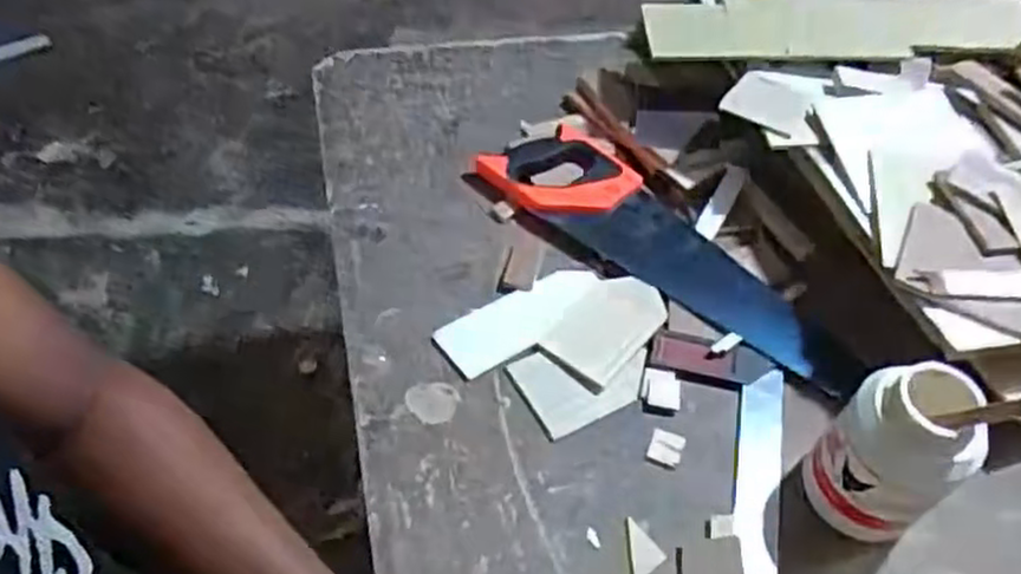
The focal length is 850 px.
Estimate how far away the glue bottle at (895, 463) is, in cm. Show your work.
Endpoints: (817, 514), (975, 381)
Physical size ≈ 16.2 cm
Apparent size = √((975 - 817)² + (514 - 381)²) = 207 px
Distance from the camera = focal length × physical size / apparent size = 850 × 16.2 / 207 = 66.5 cm
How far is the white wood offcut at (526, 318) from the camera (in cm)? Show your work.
Endpoints: (448, 360), (599, 280)
Physical size ≈ 16.4 cm
Apparent size = √((599 - 448)² + (360 - 280)²) = 171 px
Distance from the camera = focal length × physical size / apparent size = 850 × 16.4 / 171 = 81.5 cm
